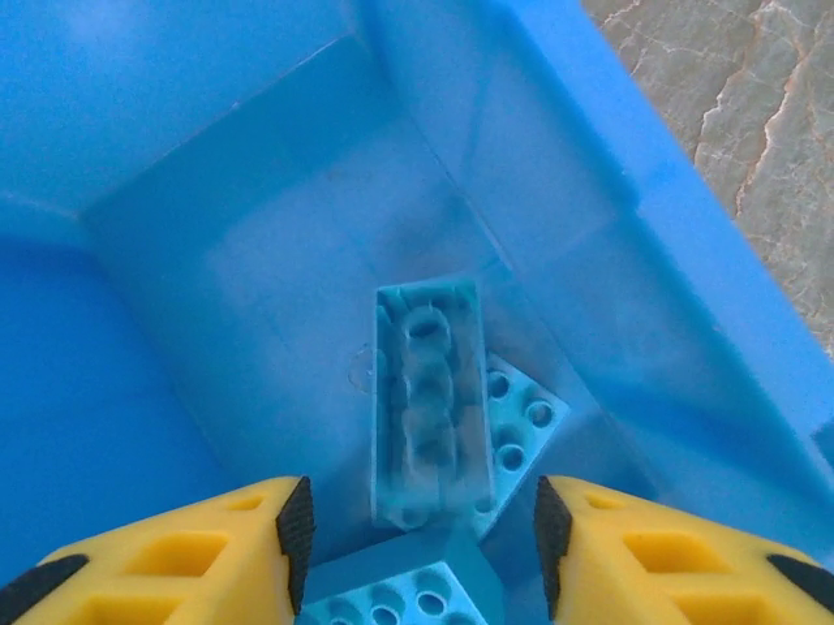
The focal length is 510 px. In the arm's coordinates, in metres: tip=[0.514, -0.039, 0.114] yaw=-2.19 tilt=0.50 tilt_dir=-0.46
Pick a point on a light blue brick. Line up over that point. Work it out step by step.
Light blue brick: pixel (426, 402)
Spot straight below the gripper: (440, 435)
Gap right in the image: about -0.004 m
Gap up in the image: about 0.009 m
Image right, in the arm's axes = (cos(yaw), sin(yaw)) = (cos(-2.19), sin(-2.19)) = (-0.580, -0.814)
Image up, in the arm's axes = (-sin(yaw), cos(yaw)) = (0.814, -0.580)
Move = gap right * image right + gap up * image up = -0.004 * (-0.580, -0.814) + 0.009 * (0.814, -0.580) = (0.010, -0.002) m
New position = tip + move = (0.514, -0.039) + (0.010, -0.002) = (0.524, -0.041) m
Length of the move = sqrt(0.010^2 + (-0.002)^2) = 0.010 m
Lined up before moving (within 0.02 m)? 0.010 < 0.02, so yes
